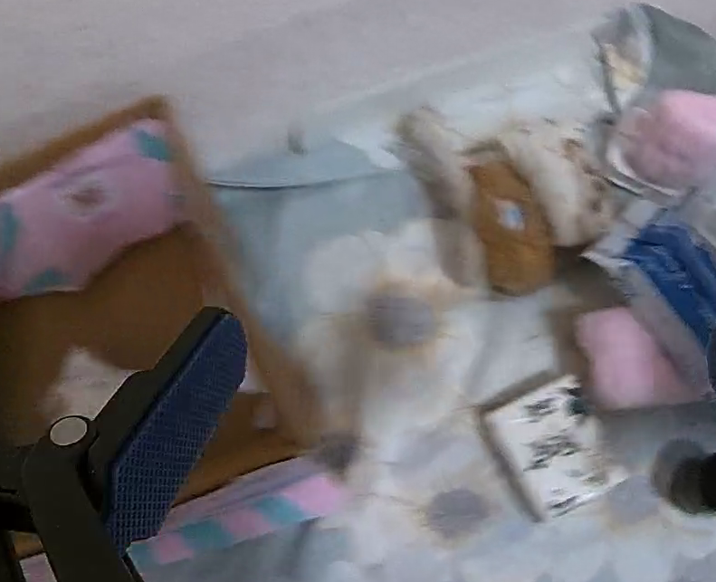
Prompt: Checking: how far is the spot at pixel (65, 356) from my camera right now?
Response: 31.7 cm

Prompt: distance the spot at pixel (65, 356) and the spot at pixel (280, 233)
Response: 16.1 cm

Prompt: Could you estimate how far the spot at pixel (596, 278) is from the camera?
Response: 31.5 cm

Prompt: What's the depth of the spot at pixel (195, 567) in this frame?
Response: 27.2 cm

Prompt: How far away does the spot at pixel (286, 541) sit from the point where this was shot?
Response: 27.6 cm

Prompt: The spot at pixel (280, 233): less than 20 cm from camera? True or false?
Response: false

